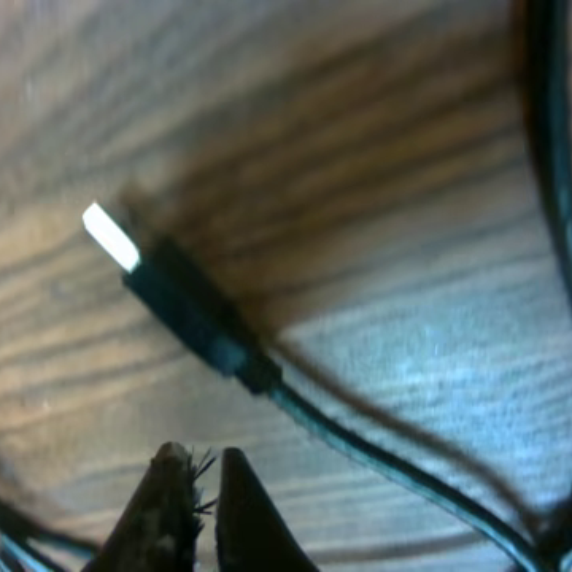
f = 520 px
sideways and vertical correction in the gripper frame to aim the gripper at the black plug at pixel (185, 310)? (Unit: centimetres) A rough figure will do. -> 1 cm left, 2 cm up
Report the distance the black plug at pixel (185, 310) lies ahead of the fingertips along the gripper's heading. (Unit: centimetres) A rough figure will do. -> around 2 cm
